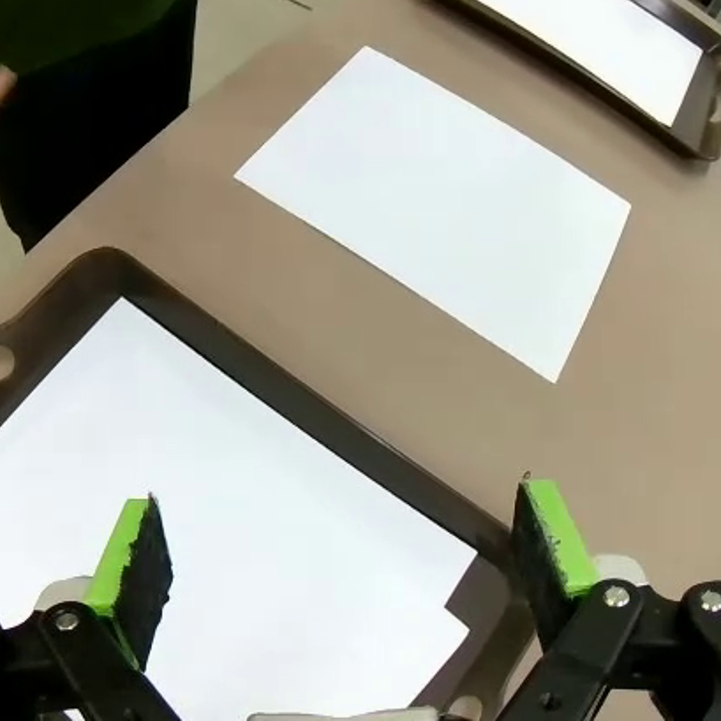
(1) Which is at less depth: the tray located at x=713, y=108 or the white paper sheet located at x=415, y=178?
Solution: Going with the white paper sheet.
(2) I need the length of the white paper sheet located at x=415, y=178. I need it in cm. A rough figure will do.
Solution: It's about 30 centimetres long.
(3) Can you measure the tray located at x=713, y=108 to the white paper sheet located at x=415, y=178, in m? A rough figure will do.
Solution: Approximately 0.43 metres.
